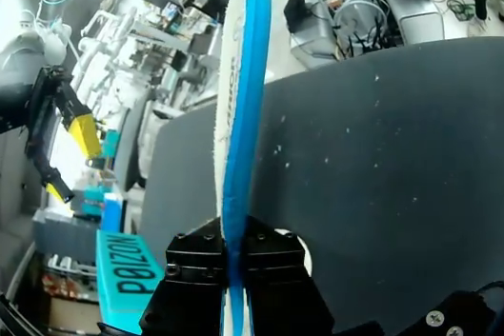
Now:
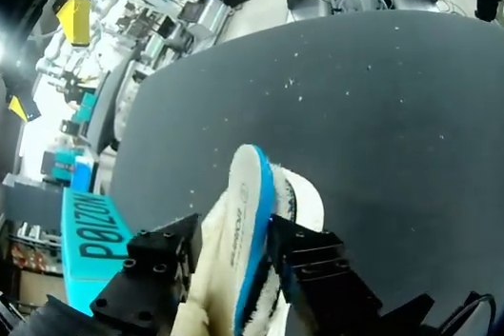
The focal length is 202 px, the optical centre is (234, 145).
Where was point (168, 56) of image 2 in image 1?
[184, 88]
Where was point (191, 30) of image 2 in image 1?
[203, 62]
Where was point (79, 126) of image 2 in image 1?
[105, 160]
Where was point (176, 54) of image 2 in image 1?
[192, 86]
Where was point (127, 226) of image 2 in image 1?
[158, 264]
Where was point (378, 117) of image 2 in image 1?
[352, 183]
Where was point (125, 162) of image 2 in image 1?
[152, 206]
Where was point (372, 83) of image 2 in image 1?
[349, 148]
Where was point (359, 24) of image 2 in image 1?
[340, 78]
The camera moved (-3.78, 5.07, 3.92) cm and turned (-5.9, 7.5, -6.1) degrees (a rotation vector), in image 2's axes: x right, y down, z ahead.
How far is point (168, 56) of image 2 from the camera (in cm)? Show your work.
Match in image 1: (184, 88)
Lens distortion: too large to triangulate
Estimated depth ≈ 255.6 cm
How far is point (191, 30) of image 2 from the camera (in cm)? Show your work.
Match in image 1: (203, 62)
Lens distortion: too large to triangulate
Estimated depth ≈ 171.1 cm
